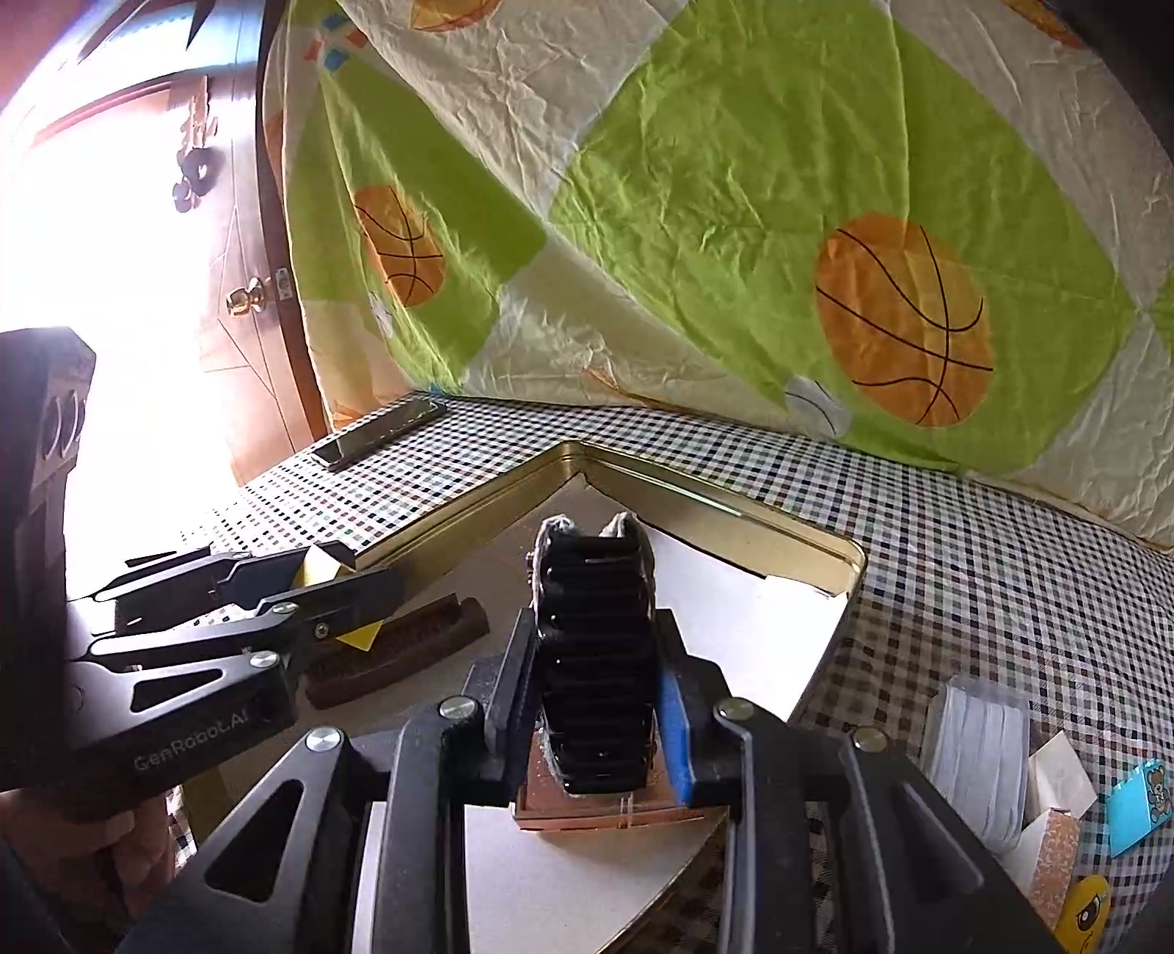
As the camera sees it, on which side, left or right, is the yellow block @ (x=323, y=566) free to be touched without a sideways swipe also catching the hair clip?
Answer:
left
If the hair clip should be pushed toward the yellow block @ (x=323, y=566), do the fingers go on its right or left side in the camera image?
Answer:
right
